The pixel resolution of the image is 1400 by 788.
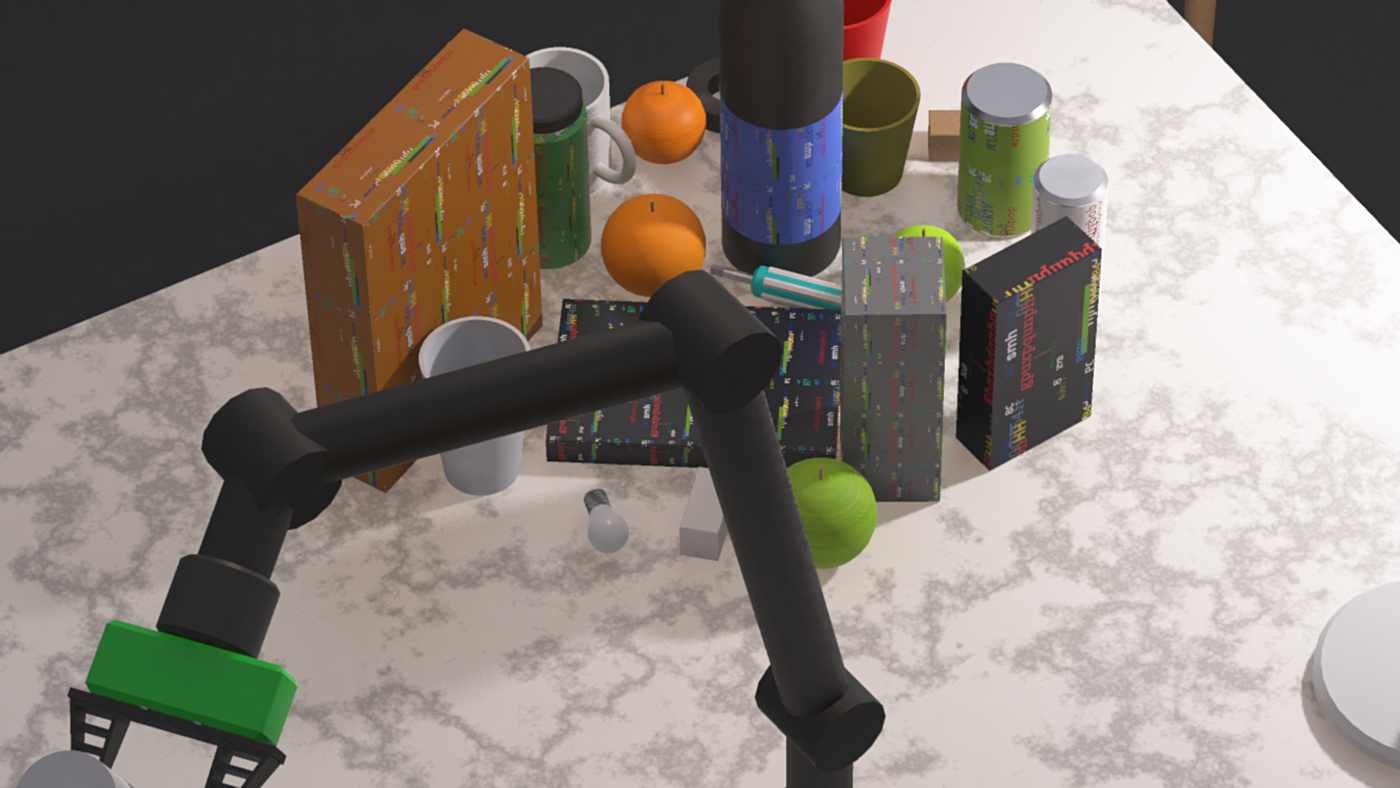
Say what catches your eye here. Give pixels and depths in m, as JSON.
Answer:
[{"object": "box", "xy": [1027, 342], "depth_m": 3.429}, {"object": "block", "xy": [703, 520], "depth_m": 3.434}]

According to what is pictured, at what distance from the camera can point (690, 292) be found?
9.295 feet

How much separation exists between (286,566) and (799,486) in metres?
0.363

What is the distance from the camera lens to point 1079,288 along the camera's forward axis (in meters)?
3.426

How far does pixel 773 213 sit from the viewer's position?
140.94 inches

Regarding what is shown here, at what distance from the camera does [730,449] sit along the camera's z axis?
2.895 meters

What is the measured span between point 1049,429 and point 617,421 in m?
0.306

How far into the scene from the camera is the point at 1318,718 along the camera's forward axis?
10.977ft

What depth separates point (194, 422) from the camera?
354.4 cm

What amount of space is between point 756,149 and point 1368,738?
615 millimetres

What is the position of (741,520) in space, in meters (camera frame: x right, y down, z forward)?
(0.025, 0.075, 2.956)

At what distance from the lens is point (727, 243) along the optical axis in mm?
3637

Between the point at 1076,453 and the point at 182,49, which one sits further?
the point at 182,49

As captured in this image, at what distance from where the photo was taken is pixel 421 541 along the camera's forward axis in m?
3.464

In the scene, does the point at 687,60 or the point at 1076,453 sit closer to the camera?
the point at 1076,453

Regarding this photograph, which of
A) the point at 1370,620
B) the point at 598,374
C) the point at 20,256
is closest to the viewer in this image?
the point at 598,374

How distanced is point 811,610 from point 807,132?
0.576 meters

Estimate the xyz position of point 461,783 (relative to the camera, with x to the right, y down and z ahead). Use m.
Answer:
(-0.159, 0.260, 3.316)
